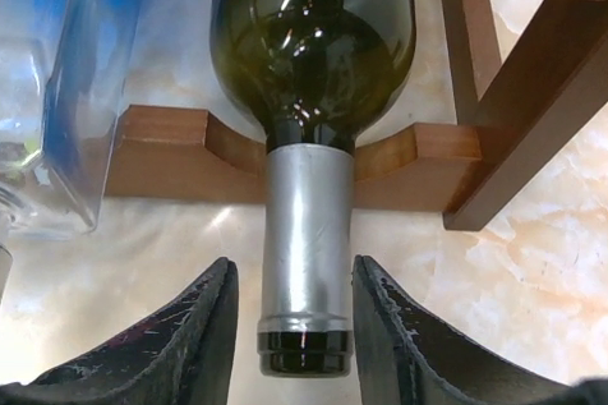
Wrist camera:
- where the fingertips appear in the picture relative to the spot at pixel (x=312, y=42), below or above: below
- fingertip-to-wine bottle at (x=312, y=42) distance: 2.8 inches
